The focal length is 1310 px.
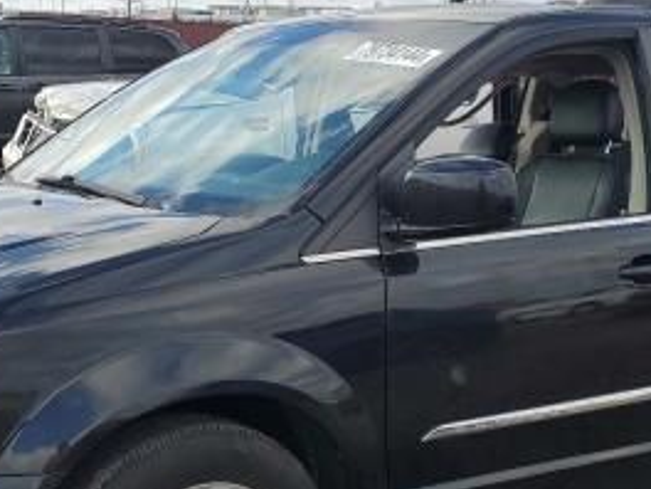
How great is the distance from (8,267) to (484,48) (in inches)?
58.1

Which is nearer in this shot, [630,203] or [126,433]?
[126,433]

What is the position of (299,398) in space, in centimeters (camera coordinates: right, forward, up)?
(-6, 314, -37)

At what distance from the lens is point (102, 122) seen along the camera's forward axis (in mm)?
4430

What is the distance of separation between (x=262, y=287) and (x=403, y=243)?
436 mm

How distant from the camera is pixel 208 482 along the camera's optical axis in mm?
3011

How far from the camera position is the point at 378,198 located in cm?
337

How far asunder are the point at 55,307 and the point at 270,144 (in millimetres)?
988

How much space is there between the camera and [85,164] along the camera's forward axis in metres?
4.09

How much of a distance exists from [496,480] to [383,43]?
1310mm

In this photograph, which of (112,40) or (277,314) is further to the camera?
(112,40)

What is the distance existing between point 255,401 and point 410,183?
67 cm

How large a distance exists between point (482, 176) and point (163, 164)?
999 mm

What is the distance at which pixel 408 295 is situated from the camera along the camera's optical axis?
3.35m

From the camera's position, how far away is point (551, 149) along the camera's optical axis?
13.9ft

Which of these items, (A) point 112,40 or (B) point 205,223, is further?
(A) point 112,40

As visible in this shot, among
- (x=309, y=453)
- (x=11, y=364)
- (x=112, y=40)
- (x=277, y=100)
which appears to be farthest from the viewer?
(x=112, y=40)

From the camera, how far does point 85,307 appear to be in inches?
115

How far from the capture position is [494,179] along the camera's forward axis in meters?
3.36

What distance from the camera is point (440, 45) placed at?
12.3ft

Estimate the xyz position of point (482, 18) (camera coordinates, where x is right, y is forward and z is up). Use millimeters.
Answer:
(452, 3870, 649)

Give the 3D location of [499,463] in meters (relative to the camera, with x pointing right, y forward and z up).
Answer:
(0.48, 3.57, -0.60)

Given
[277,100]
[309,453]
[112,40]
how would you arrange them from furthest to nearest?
[112,40] > [277,100] > [309,453]
